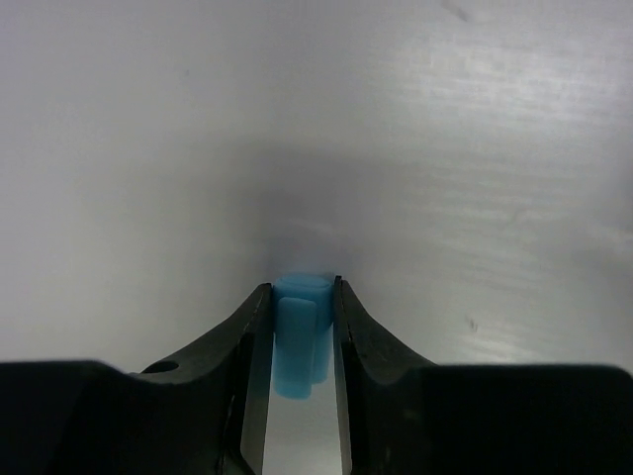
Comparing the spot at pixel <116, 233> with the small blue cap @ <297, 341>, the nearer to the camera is the small blue cap @ <297, 341>.
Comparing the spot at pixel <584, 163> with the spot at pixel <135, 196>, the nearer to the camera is the spot at pixel <584, 163>.
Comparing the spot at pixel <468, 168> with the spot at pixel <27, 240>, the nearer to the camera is the spot at pixel <468, 168>.
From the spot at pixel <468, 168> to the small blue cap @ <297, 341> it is 3 inches.
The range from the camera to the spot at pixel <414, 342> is 6 inches.
